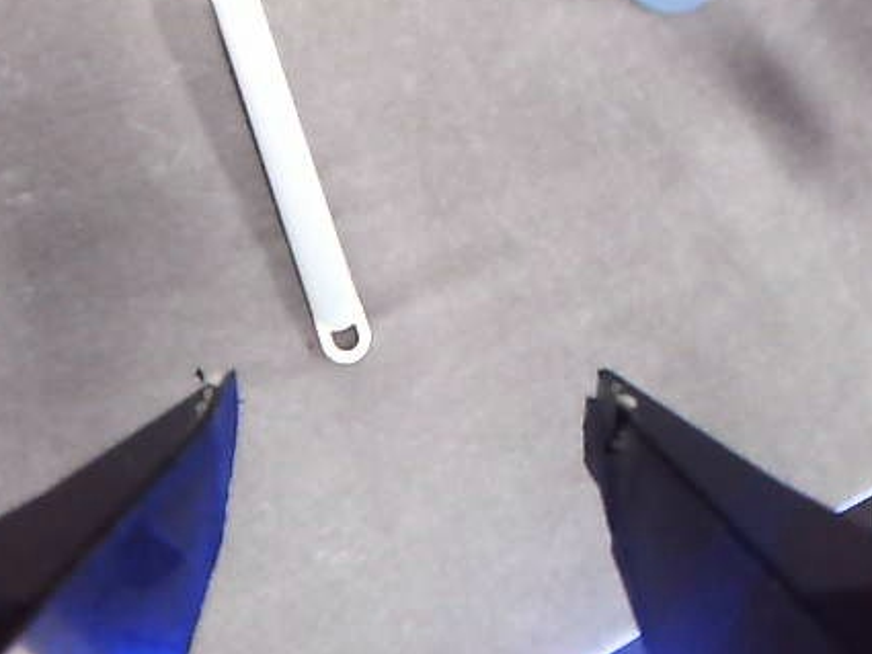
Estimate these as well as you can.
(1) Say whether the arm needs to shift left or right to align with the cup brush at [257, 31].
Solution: Left
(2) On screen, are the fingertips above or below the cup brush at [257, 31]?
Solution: Below
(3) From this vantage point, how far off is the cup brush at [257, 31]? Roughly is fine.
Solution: Roughly 39cm
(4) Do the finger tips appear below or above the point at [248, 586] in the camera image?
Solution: Above
